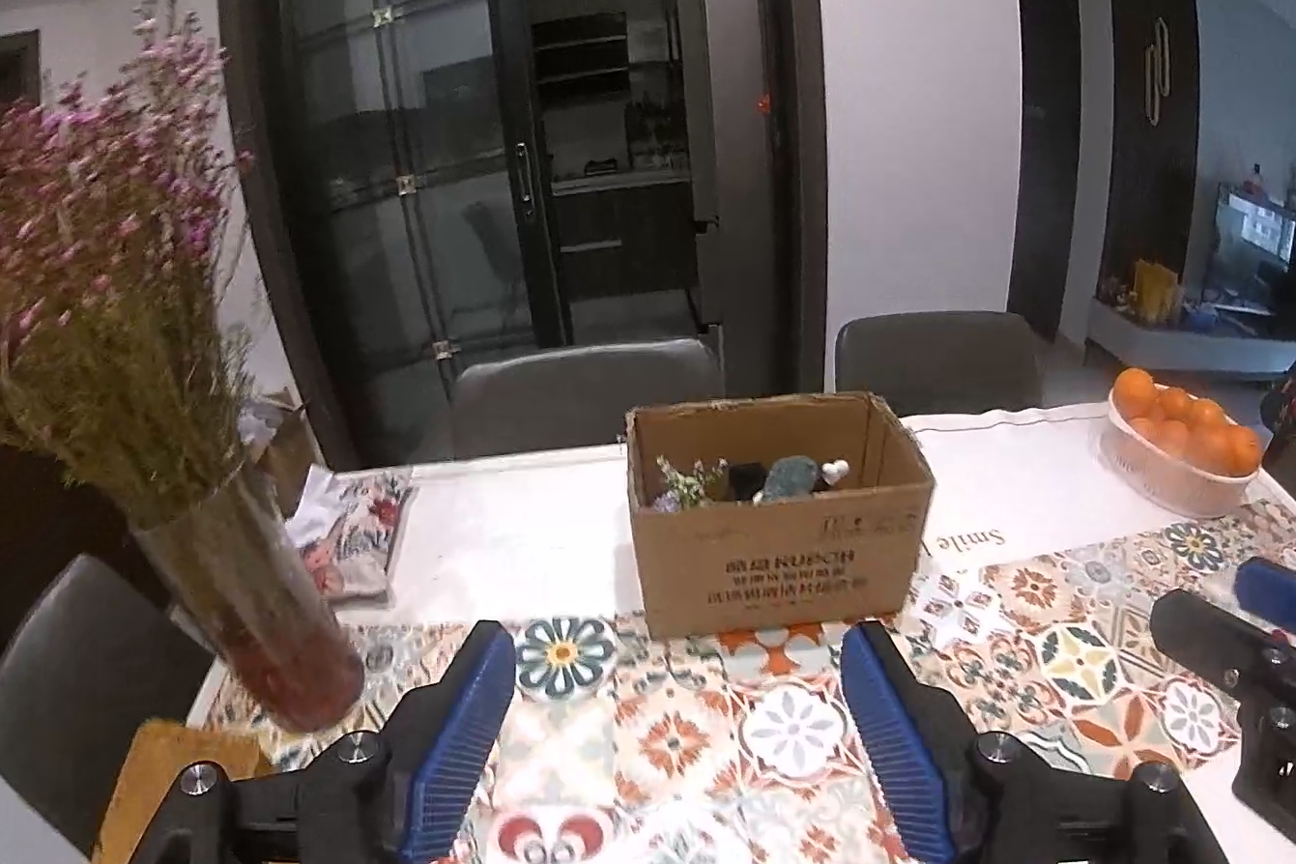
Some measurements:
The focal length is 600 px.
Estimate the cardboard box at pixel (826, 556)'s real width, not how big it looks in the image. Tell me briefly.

Width-wise, the cardboard box at pixel (826, 556) comes in at 230 mm.

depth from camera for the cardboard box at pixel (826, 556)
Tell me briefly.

The camera is separated from the cardboard box at pixel (826, 556) by 459 mm.

